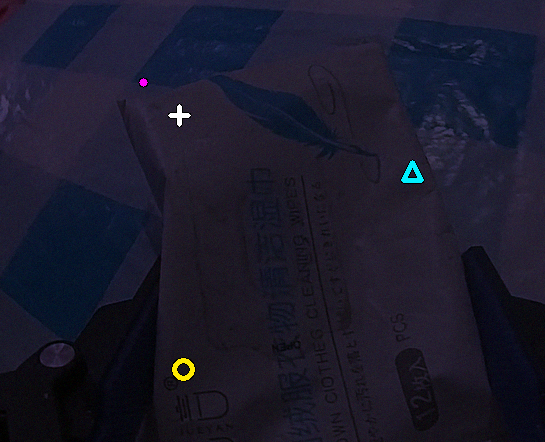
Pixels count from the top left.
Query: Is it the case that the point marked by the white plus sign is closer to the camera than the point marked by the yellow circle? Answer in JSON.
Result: {"value": false}
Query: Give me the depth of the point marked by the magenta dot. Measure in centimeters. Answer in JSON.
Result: {"value_cm": 21.0}
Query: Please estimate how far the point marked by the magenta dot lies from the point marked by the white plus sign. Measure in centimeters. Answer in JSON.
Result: {"value_cm": 10.8}
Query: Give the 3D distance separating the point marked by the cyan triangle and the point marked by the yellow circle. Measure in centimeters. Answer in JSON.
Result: {"value_cm": 7.2}
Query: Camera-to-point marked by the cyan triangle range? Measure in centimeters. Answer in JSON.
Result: {"value_cm": 11.8}
